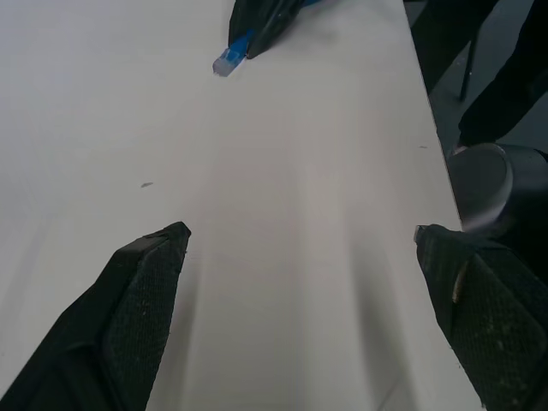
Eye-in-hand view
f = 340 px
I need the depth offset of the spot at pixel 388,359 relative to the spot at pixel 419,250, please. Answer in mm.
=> 34 millimetres
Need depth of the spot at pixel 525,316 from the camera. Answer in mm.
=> 60 millimetres
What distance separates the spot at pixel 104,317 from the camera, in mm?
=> 60 millimetres
